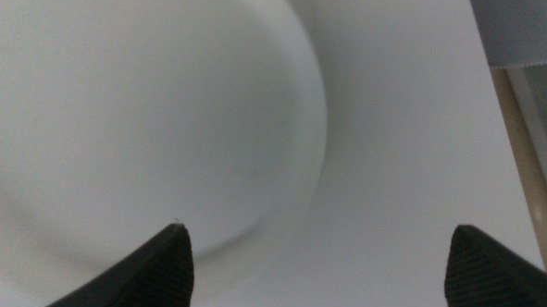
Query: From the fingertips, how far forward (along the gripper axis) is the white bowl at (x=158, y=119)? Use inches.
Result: 4.1
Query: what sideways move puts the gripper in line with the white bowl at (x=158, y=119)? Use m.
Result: left 0.076
